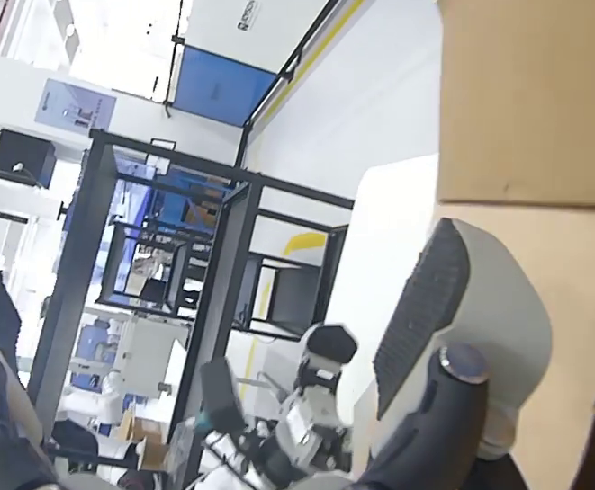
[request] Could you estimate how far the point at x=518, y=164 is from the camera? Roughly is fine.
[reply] 22 centimeters
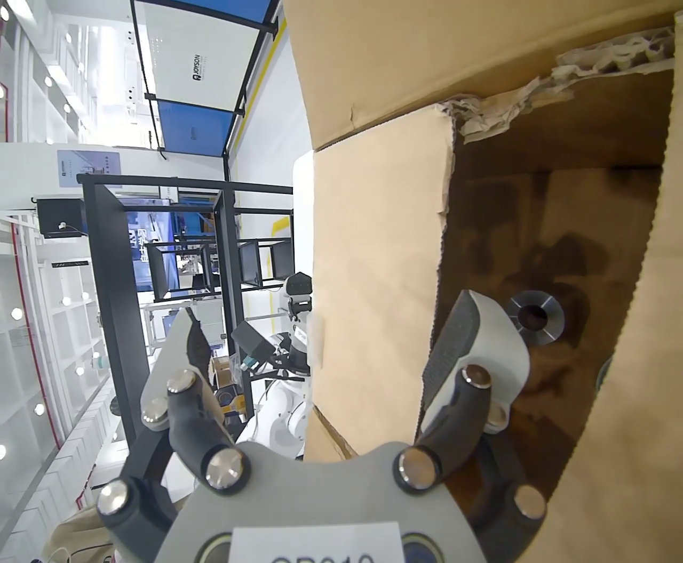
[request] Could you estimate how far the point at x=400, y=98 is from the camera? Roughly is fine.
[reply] 12 centimeters
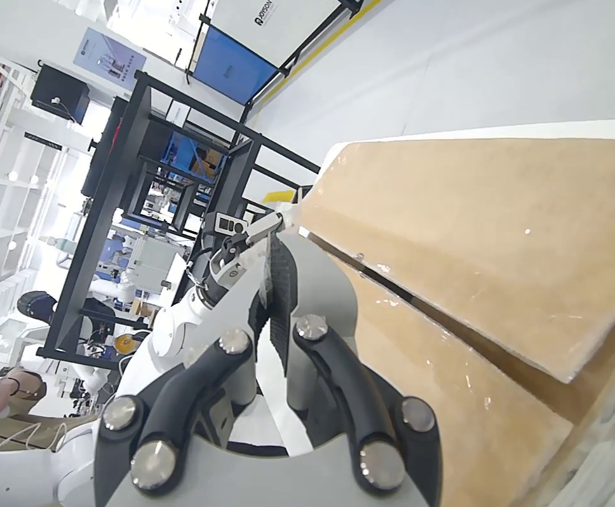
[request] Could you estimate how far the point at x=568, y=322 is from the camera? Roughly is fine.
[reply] 14 centimeters
